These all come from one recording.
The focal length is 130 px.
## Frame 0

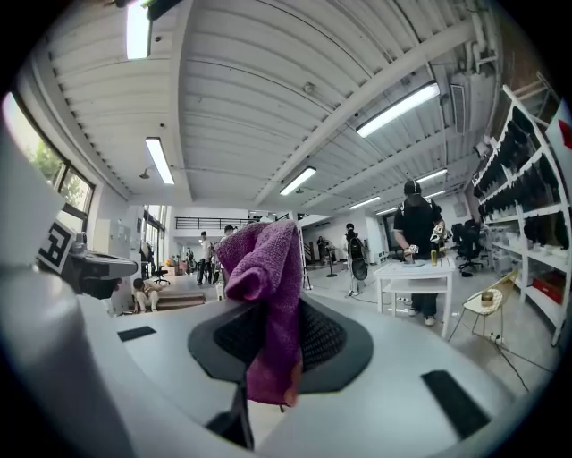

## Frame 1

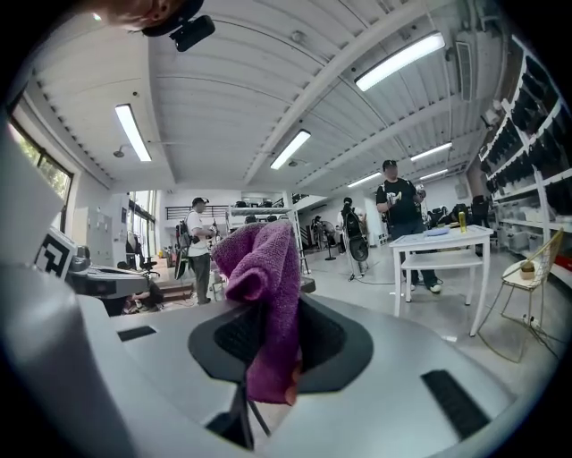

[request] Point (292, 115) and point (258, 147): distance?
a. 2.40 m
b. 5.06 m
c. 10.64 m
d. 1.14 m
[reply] d. 1.14 m
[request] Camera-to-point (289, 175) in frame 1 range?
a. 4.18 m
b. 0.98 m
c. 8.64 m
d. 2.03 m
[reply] a. 4.18 m
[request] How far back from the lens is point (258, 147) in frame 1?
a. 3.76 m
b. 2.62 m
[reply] b. 2.62 m
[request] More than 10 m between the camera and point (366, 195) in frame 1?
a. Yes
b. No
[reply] b. No
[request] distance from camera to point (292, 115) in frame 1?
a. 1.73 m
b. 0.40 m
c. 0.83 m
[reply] a. 1.73 m
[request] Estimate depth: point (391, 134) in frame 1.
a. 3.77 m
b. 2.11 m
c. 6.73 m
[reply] b. 2.11 m
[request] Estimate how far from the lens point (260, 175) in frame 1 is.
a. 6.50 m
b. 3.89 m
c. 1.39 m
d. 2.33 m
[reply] b. 3.89 m
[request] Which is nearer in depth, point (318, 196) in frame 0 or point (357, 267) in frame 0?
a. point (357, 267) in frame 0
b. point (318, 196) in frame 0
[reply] a. point (357, 267) in frame 0
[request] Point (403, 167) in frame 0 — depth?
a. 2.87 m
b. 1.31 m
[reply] a. 2.87 m
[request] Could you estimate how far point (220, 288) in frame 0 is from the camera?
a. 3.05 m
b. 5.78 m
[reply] a. 3.05 m
